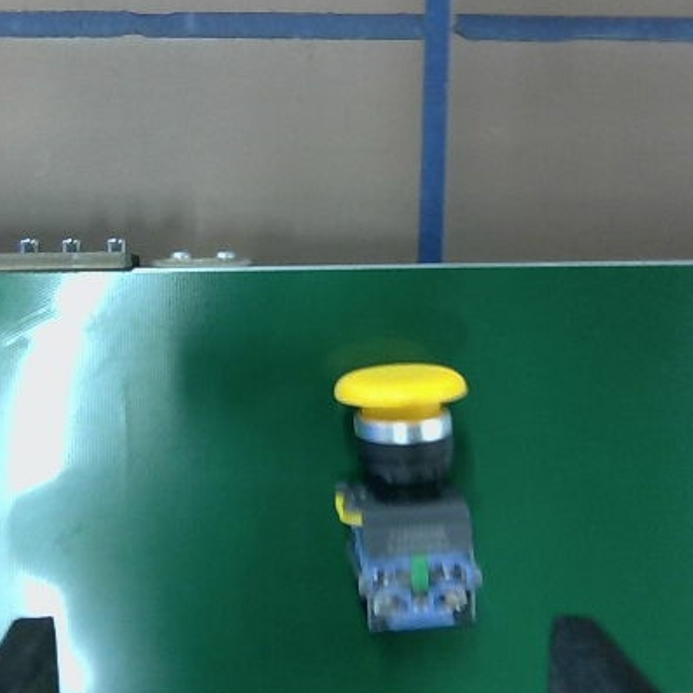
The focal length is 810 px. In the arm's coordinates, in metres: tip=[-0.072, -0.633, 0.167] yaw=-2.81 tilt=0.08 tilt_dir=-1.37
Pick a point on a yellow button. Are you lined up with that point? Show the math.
Yellow button: at (401, 390)
Spot straight below the gripper: (285, 503)
Gap right in the image ≈ 0.037 m
Gap up in the image ≈ 0.038 m
Image right, in the arm's axes = (cos(yaw), sin(yaw)) = (cos(-2.81), sin(-2.81)) = (-0.946, -0.326)
Image up, in the arm's axes = (-sin(yaw), cos(yaw)) = (0.326, -0.946)
Move = gap right * image right + gap up * image up = 0.037 * (-0.946, -0.326) + 0.038 * (0.326, -0.946) = (-0.023, -0.048) m
New position = tip + move = (-0.072, -0.633) + (-0.023, -0.048) = (-0.095, -0.681) m
Length of the move = sqrt((-0.023)^2 + (-0.048)^2) = 0.053 m
Lined up (within 0.02 m)? 0.053 >= 0.02, so no
